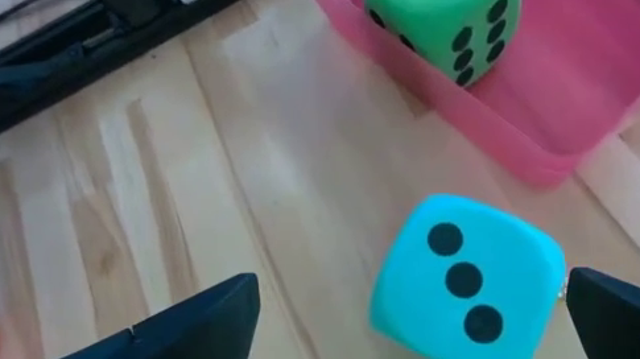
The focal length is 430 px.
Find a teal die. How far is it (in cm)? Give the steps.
Position in the image: (474, 271)
Edge pixels: (390, 252), (546, 322)
Size in the image = sqrt((546 - 390)^2 + (322 - 252)^2) = 171 px
Physical size ≈ 7.8 cm
Depth = focal length * physical size / size in the image = 430 * 7.8 / 171 = 19.6 cm
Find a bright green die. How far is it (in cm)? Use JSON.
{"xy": [454, 24], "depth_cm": 25.5}
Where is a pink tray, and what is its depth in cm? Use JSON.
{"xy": [603, 37], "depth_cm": 31.4}
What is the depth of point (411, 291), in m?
0.204
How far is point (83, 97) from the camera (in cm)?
39.6
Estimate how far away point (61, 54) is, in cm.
38.6
